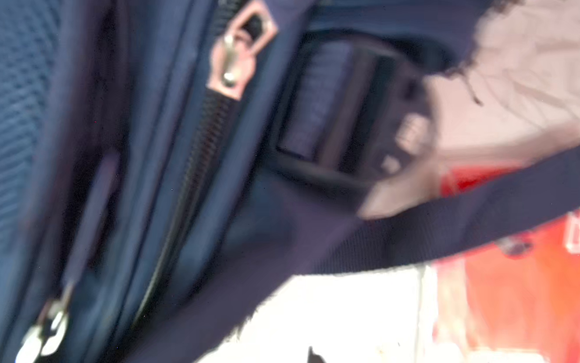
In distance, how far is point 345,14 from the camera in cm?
8.1

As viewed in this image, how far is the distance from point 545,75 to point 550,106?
0.041 feet

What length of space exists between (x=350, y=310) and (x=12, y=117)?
148 mm

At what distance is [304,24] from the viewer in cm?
8.0

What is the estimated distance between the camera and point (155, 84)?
67 mm

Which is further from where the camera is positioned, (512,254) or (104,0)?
(512,254)

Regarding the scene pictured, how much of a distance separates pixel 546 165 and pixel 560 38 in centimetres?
4.8

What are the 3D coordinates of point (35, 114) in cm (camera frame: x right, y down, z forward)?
(-5.2, -1.3, 5.4)

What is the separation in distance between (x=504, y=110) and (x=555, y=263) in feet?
0.229

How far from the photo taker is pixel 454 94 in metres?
0.140

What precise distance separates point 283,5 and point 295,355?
14.5 cm

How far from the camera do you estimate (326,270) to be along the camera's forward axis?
13.5cm

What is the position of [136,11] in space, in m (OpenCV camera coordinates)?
(-0.036, -0.036, 0.067)

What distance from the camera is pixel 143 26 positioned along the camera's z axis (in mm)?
67

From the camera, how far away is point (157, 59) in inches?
2.62

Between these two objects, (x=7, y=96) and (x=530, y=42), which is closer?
(x=7, y=96)

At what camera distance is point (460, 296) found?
0.155 metres

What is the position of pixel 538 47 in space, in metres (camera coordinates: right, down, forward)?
(0.100, -0.050, 0.142)

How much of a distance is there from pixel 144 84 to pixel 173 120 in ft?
0.033

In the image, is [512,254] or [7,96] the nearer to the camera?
[7,96]

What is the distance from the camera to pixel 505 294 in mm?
152
